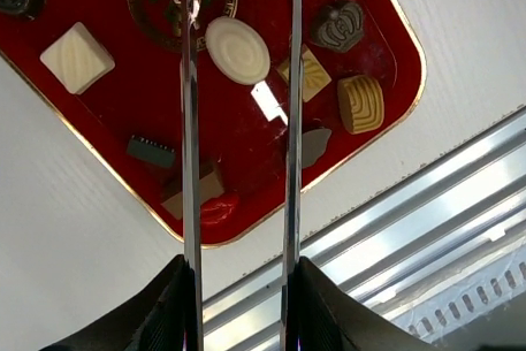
> Quick check: width of the white chocolate near (x=74, y=58)?
0.026 m.
> please estimate depth for the red tray near (x=136, y=100)
0.244 m.
